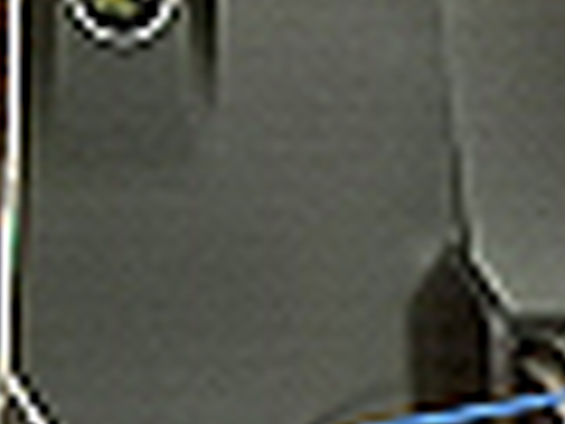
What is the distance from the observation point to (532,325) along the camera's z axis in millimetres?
470

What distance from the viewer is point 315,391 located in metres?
0.410

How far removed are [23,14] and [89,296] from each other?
0.147m

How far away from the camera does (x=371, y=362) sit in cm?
41.6

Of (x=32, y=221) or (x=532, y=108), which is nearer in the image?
(x=32, y=221)

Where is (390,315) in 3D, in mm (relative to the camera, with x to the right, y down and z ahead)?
(55, 52, 424)

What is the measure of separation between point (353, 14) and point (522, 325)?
196 mm

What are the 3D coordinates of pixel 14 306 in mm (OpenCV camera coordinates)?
(-125, 45, 406)

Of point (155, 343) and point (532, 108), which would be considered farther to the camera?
point (532, 108)

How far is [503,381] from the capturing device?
36.7cm

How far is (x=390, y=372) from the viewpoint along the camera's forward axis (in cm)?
41.5

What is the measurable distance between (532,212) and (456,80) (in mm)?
91

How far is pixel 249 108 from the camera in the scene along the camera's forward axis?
450mm

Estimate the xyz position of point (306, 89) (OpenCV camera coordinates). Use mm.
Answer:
(13, -65, 456)

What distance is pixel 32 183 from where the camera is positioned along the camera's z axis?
1.393ft

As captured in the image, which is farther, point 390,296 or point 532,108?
point 532,108

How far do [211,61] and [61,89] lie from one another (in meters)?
0.077

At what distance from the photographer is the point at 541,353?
0.368 metres

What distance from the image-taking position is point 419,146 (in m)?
0.455

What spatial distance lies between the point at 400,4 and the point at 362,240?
0.450ft

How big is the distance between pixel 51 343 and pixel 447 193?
0.698 ft
